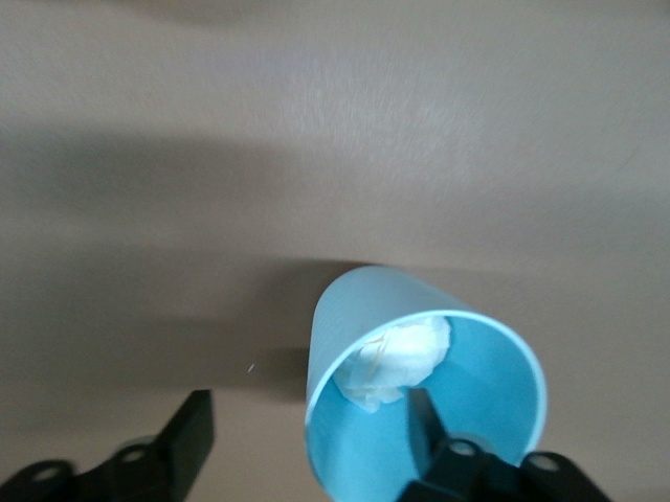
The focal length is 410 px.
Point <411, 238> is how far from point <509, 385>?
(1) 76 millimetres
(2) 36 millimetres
1

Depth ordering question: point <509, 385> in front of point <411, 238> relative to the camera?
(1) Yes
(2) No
1

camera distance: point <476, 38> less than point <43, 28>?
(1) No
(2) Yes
1

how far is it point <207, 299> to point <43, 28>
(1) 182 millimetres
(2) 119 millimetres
2

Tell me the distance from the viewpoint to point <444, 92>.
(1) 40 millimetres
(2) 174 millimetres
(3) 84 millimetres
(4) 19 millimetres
2

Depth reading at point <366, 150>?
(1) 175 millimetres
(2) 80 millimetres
1

